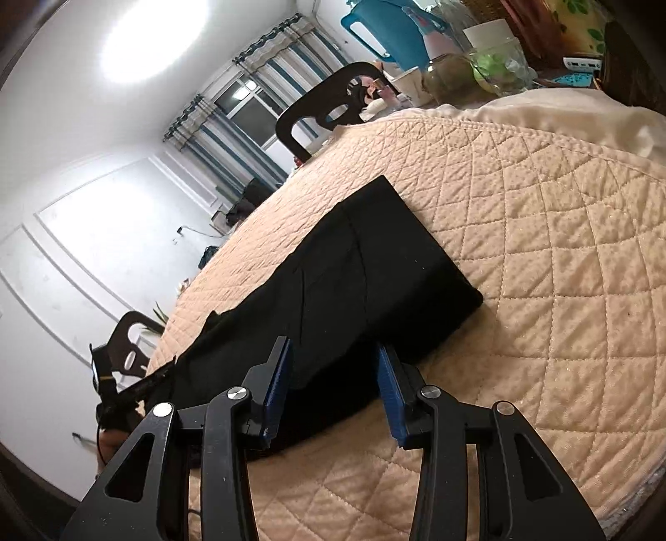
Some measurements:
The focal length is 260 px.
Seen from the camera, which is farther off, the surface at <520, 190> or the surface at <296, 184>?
surface at <296, 184>

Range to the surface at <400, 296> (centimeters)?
11.7

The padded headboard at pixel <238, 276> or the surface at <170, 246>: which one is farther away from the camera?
not in this picture

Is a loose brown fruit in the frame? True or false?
false

